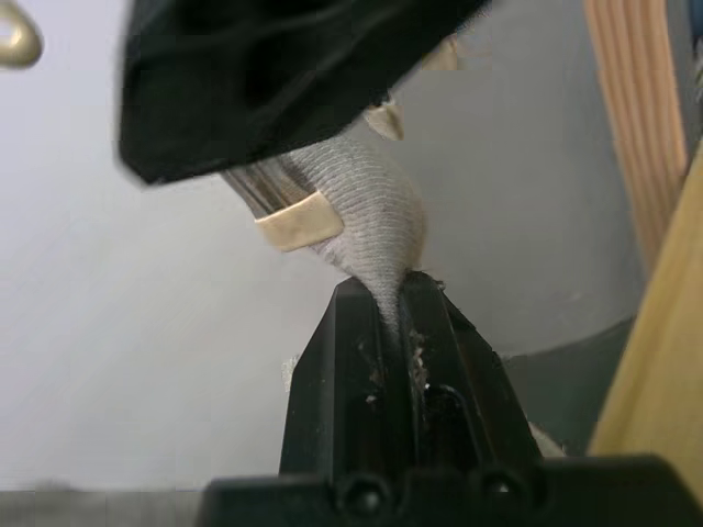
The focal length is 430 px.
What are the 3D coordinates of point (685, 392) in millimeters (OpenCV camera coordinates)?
(186, 73, 239)

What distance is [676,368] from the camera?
25.0cm

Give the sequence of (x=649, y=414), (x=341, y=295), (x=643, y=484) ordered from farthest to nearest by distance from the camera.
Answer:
(x=649, y=414) > (x=341, y=295) > (x=643, y=484)

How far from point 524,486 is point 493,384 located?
21 mm

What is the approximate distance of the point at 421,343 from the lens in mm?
71

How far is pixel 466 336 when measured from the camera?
75 mm

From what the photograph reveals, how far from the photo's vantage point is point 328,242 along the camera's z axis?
98mm

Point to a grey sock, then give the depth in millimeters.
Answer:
(368, 214), 94 millimeters

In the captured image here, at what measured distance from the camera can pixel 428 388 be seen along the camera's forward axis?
64 mm

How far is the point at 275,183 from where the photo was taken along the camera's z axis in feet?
0.315

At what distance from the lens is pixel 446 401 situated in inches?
2.49

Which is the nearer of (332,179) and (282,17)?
(282,17)

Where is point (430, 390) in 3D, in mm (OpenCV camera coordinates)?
(11, 19, 64)

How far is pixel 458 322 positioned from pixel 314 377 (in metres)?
0.028

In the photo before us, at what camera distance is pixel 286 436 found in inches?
2.48

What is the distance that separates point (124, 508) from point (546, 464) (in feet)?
0.175

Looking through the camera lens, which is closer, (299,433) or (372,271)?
(299,433)
